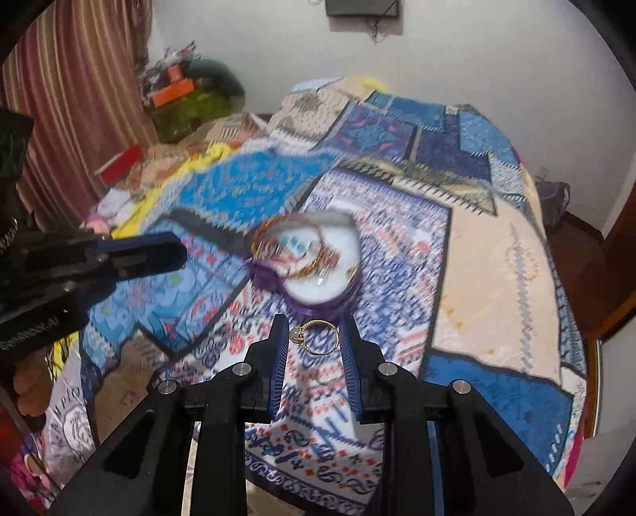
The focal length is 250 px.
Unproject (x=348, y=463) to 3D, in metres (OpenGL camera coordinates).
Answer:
(0.022, -0.114, -0.104)

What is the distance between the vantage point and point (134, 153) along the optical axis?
3.072 ft

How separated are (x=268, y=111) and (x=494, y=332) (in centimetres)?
184.8

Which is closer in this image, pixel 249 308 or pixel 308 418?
pixel 308 418

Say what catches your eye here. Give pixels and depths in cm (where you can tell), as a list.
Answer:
- gold ring (318, 337)
- purple heart-shaped box (308, 273): 18.4 cm

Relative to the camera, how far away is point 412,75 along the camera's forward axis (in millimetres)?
987

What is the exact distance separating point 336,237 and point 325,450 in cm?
15.7

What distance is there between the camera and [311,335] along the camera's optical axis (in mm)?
176

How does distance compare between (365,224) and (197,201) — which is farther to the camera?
(197,201)

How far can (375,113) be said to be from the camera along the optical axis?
0.572 m

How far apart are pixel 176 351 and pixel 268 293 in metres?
0.095

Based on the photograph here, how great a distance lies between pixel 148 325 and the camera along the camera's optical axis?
0.625 feet

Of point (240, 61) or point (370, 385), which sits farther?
point (240, 61)

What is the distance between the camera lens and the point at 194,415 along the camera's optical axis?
6.3 cm

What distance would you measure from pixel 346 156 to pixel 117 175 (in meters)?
1.124

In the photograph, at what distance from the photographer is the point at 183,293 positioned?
0.683 ft

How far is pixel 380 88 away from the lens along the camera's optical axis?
3.722ft

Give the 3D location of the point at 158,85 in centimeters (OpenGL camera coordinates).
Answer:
(-104.9, 122.4, -111.6)
